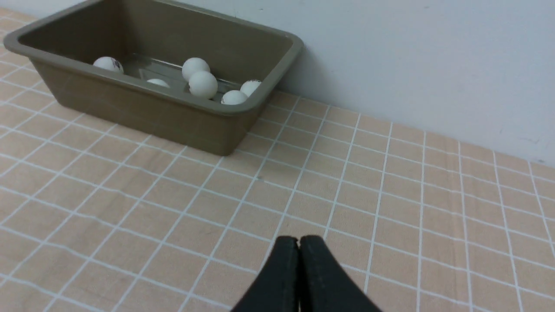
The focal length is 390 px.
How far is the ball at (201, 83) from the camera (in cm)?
50.7
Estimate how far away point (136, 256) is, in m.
0.355
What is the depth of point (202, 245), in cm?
37.3
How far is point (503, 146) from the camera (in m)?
0.557
